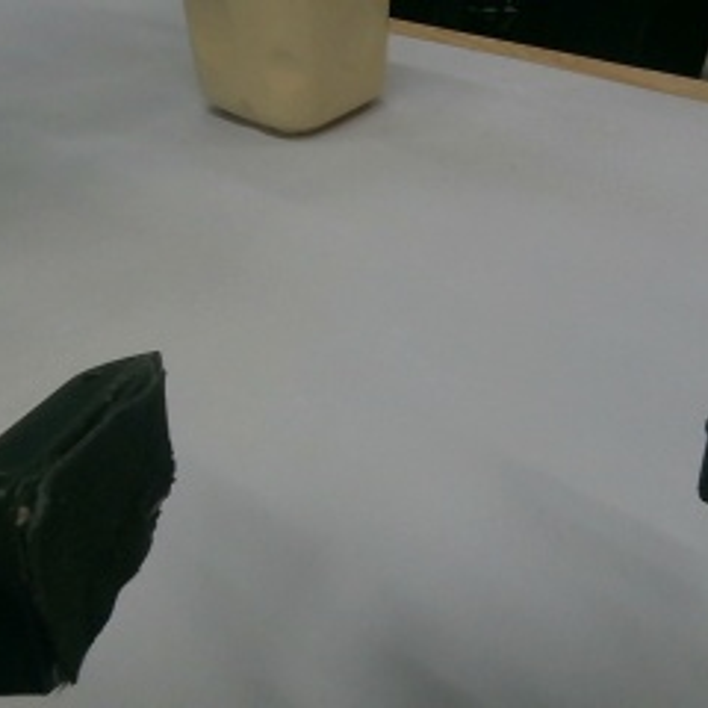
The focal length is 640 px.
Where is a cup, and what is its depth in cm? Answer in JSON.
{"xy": [287, 57], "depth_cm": 29.3}
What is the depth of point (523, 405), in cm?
18.9
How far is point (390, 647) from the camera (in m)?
0.14
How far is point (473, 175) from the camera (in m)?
0.29
